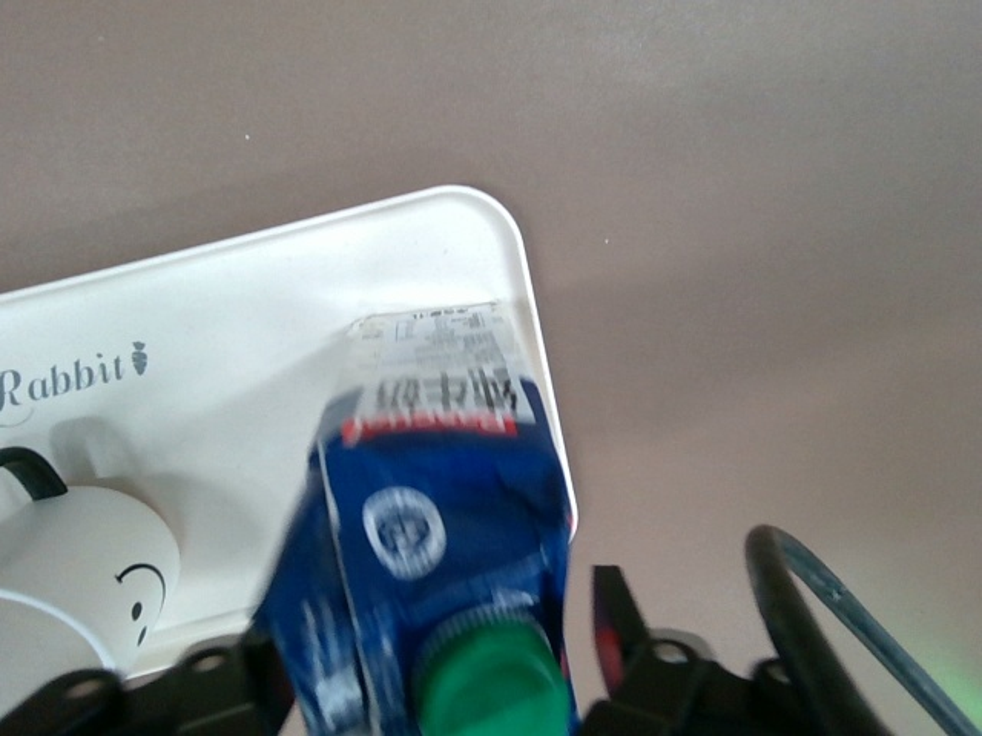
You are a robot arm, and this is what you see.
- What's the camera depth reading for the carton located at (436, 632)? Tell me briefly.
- Approximately 11.3 centimetres.
